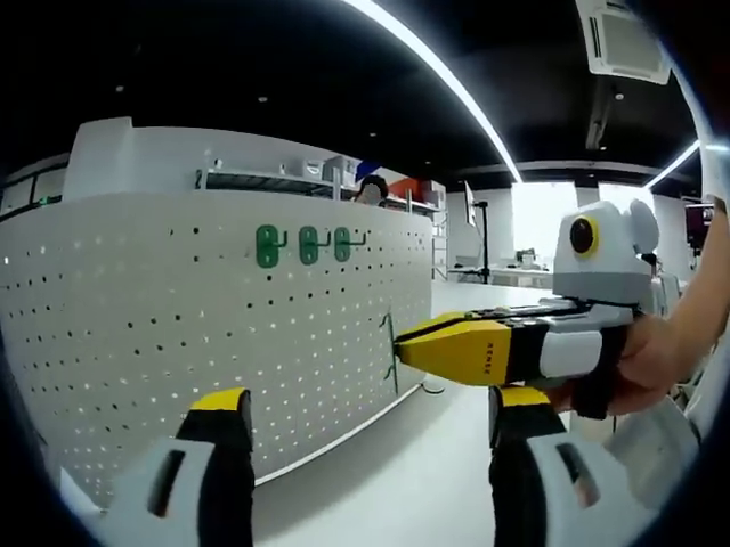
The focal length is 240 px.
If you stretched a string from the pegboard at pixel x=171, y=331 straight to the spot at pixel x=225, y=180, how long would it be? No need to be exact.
about 235cm

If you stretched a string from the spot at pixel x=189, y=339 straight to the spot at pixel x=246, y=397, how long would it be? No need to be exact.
about 14cm

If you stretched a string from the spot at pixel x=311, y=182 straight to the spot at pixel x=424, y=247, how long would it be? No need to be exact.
about 243cm

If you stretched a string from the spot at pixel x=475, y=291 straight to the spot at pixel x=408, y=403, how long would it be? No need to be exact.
about 134cm

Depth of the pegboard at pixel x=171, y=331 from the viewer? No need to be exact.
about 16cm

